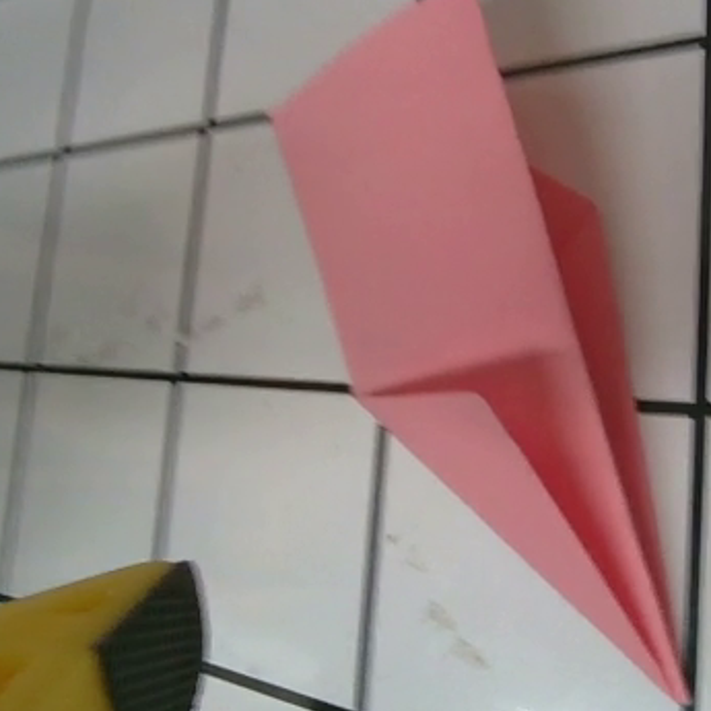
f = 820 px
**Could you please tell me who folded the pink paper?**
Sorry, I can't tell that.

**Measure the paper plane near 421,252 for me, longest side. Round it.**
~17 cm

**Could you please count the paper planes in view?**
Just one.

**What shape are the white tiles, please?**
Four-sided, roughly rectangular.

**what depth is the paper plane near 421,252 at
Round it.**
~23 cm

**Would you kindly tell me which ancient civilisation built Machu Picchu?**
Machu Picchu was built by the Inca.

